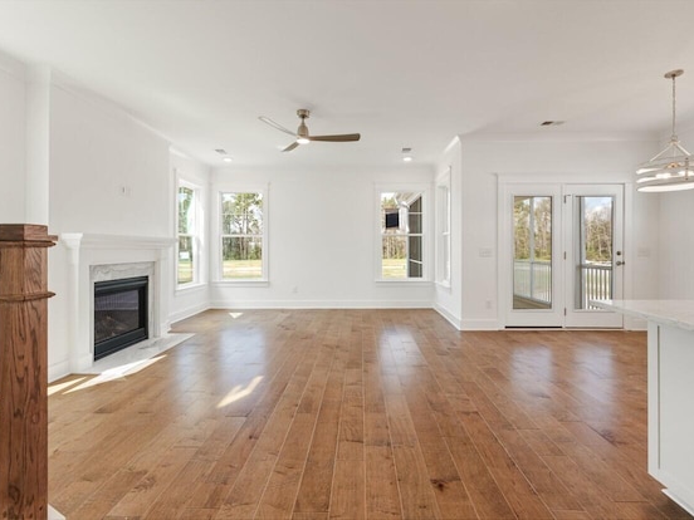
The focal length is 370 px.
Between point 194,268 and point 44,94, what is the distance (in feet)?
13.1

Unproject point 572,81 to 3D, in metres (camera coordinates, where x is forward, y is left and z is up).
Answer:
(3.59, -2.19, 1.74)

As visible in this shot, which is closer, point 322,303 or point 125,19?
point 125,19

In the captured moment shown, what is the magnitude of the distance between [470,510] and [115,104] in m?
4.96

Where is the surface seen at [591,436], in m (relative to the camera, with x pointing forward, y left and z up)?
(2.32, -1.54, -1.11)

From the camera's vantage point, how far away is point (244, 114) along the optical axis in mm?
4511

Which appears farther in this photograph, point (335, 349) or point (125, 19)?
point (335, 349)

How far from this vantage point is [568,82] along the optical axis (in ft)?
11.9

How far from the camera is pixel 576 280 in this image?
5.37 metres

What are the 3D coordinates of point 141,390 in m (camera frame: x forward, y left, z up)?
(3.19, 1.72, -1.09)

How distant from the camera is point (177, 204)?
624 centimetres

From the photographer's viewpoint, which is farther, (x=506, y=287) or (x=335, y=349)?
(x=506, y=287)

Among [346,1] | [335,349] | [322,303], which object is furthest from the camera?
[322,303]

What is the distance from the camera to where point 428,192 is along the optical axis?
24.0ft

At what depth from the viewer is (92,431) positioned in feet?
8.09

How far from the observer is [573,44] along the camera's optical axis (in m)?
2.95

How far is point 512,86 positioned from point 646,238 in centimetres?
345

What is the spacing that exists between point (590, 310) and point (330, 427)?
469 centimetres

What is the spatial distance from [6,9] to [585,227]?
6498 mm

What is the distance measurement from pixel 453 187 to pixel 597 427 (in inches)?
162

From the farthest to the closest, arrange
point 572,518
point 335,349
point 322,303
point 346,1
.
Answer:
point 322,303 → point 335,349 → point 346,1 → point 572,518

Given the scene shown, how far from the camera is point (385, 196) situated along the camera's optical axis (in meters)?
7.44

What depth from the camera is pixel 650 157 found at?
17.4 ft
